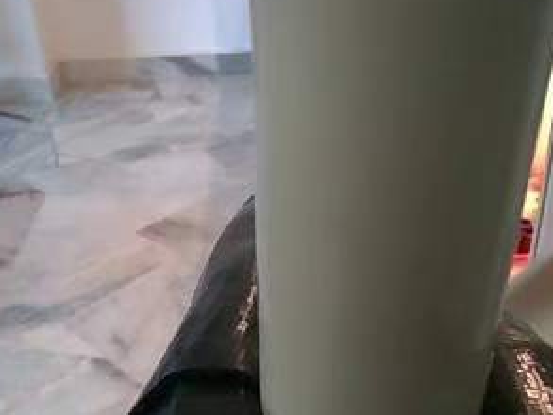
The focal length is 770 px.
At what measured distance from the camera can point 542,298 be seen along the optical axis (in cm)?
49.1

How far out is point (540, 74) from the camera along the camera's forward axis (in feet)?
0.24

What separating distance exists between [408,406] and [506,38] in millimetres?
34

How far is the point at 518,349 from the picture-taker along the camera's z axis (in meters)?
0.07

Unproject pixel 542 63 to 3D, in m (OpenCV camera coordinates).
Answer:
(0.025, -0.014, 0.073)

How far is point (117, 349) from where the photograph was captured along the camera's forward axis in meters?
1.33

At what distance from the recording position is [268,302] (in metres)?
0.06

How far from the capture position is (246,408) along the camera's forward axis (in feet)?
0.22

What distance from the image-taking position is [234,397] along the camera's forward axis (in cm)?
6.9

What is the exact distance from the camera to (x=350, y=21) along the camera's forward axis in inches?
2.64

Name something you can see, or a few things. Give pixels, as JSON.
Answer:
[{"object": "cream broom handle", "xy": [412, 200]}]

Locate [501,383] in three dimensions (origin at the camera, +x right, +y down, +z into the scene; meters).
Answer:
(0.020, 0.016, 0.066)
